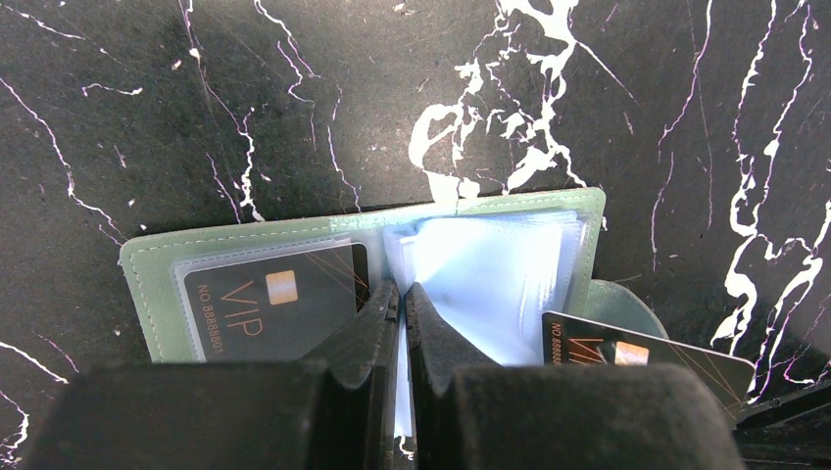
I need to know which of the stowed credit card @ <265, 304> and the card holder @ <147, 284> is closer to the gripper fingertips.
The stowed credit card

